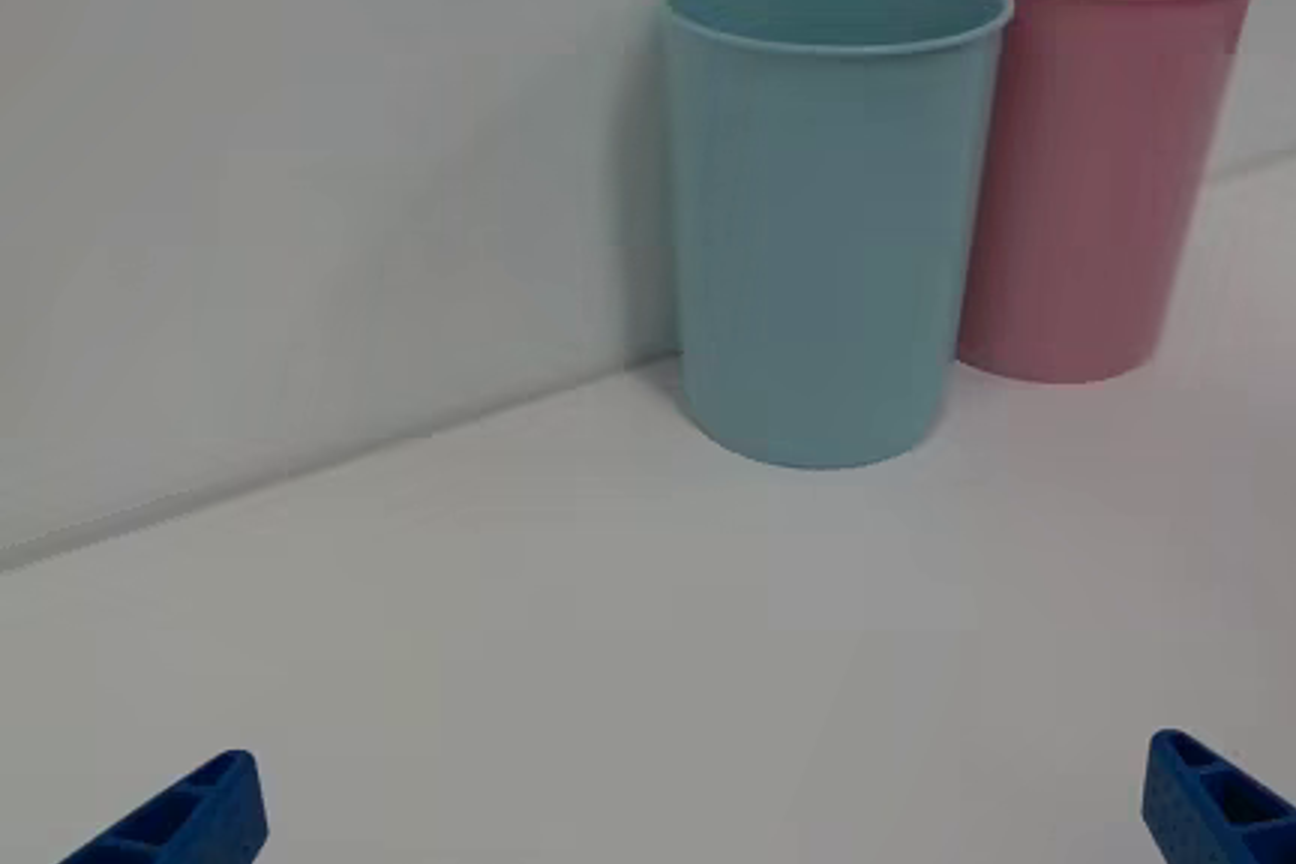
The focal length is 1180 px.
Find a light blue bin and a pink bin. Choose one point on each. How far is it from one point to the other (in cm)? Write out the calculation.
Light blue bin: pixel (826, 154), depth ~ 51.0 cm
Pink bin: pixel (1102, 127), depth ~ 58.6 cm
Offset in the image plane ~ 14.8 cm
Depth offset = 58.6 - 51.0 = 7.6 cm
Straight-line distance = sqrt(offset in the image plane**2 + depth offset**2) = sqrt(14.8**2 + 7.6**2) = 16.6 cm
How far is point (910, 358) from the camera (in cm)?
58.6
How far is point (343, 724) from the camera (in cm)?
47.2
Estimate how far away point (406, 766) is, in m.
0.45
